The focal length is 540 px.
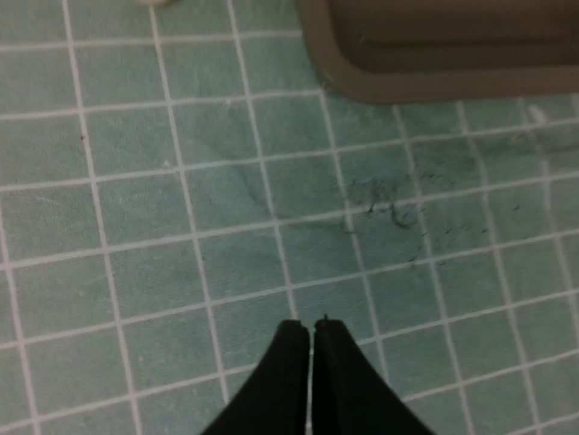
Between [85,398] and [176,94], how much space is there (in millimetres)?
175

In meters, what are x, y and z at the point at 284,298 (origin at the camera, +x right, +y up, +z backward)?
(-0.003, -0.048, -0.321)

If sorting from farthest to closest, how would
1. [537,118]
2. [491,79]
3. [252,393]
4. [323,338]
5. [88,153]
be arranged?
[537,118] → [88,153] → [491,79] → [323,338] → [252,393]

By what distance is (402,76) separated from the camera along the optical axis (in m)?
0.264

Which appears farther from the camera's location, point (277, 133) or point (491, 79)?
point (277, 133)

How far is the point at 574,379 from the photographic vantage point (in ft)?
1.196

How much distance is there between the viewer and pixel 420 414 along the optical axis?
0.334 meters

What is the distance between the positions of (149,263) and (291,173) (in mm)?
99

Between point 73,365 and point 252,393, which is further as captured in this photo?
point 73,365

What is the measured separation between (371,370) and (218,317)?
226 millimetres

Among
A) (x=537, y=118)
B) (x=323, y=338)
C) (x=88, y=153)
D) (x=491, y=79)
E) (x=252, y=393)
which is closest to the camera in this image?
(x=252, y=393)

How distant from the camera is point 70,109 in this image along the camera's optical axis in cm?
30.8

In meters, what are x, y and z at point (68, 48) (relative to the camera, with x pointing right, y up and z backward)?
(-0.125, 0.095, -0.313)

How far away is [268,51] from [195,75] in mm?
49

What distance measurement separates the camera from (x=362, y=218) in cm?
34.0

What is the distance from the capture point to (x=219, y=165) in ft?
1.058

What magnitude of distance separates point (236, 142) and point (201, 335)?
11.4 cm

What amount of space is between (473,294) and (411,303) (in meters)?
0.045

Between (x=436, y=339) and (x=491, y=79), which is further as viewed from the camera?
(x=436, y=339)

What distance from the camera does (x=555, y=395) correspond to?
0.359 metres

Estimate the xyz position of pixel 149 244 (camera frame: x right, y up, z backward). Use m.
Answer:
(-0.078, -0.015, -0.306)

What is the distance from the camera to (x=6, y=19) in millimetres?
308

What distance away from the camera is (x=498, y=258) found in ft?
1.183
